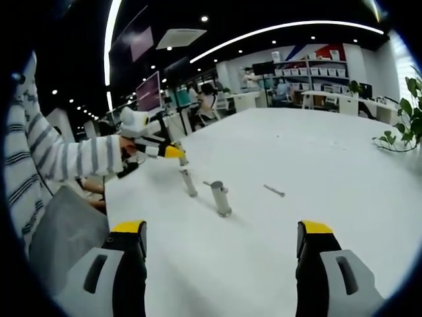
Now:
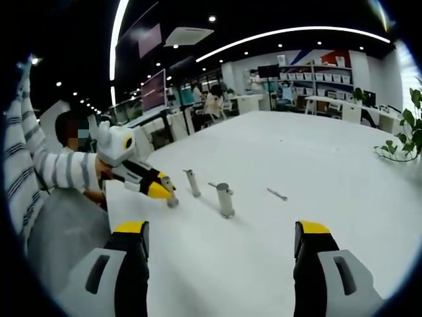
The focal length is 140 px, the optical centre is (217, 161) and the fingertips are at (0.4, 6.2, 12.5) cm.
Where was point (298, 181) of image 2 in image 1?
[295, 176]
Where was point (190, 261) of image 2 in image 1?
[188, 261]
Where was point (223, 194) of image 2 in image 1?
[218, 192]
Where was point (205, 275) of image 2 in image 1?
[203, 274]
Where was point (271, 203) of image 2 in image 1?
[269, 200]
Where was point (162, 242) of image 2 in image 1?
[160, 242]
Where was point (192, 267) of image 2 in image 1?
[190, 267]
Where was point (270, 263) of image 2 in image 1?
[268, 261]
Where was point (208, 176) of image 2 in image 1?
[204, 175]
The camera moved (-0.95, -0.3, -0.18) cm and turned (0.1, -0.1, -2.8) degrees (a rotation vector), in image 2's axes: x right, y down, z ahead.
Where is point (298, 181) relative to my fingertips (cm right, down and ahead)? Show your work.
Same point in image 1: (295, 176)
Lens distortion: too large to triangulate
Estimated depth ≈ 26.9 cm
Right of the camera ≈ 17.7 cm
Down from the camera ≈ 4.5 cm
Offset = (right, down, depth) - fingertips = (17.7, 4.5, 26.9) - (0.4, 6.2, 12.5) = (17.3, -1.7, 14.4) cm
Between the fingers? no
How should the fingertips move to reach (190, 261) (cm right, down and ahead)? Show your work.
Same point in image 1: (188, 261)
Lens distortion: too large to triangulate
Estimated depth ≈ 16.2 cm
Right of the camera ≈ -3.9 cm
Down from the camera ≈ 14.5 cm
Offset = (right, down, depth) - fingertips = (-3.9, 14.5, 16.2) - (0.4, 6.2, 12.5) = (-4.3, 8.3, 3.7) cm
Between the fingers? no
